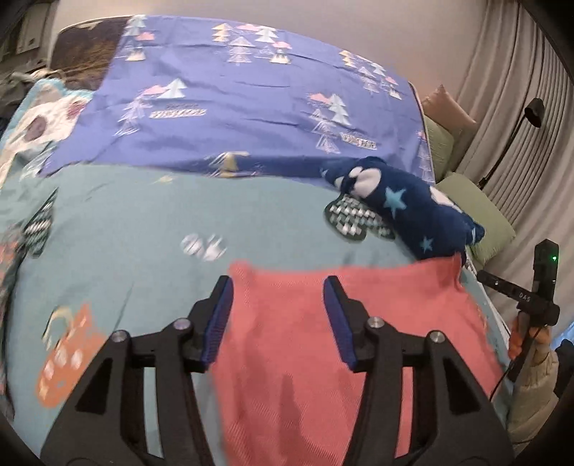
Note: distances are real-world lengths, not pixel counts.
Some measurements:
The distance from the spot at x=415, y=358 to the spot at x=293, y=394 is 111mm.
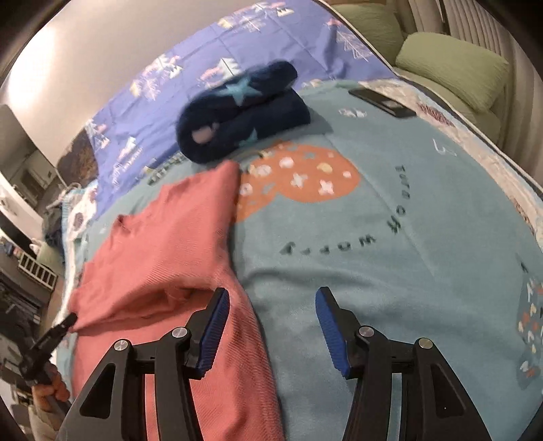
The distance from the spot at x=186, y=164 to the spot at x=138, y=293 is 258mm.
